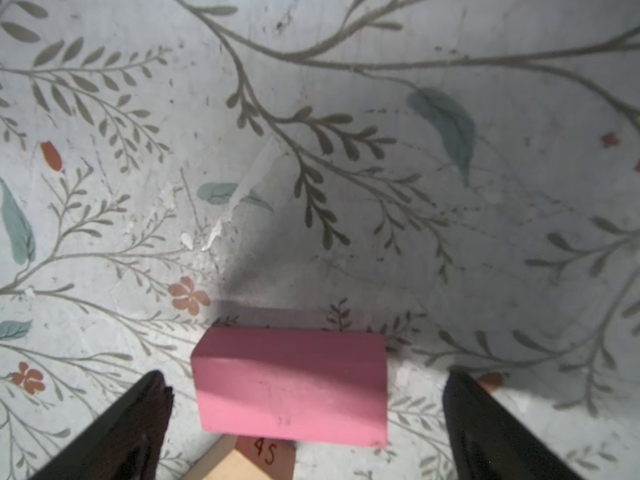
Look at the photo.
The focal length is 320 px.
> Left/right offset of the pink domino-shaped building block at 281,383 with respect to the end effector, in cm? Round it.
Left by 1 centimetre.
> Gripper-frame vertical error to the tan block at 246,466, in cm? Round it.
Down by 3 centimetres.
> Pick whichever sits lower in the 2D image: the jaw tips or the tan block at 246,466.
The tan block at 246,466 is lower in the 2D image.
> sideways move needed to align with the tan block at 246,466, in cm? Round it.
Left by 2 centimetres.
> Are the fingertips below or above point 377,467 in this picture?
The fingertips appear above point 377,467 in the picture.
